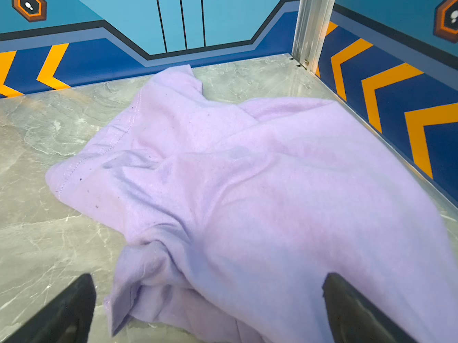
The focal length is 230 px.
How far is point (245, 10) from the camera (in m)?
0.409
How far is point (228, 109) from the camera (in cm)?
24.4
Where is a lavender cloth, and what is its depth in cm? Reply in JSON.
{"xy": [256, 196], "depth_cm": 15.5}
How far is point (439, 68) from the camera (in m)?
0.250
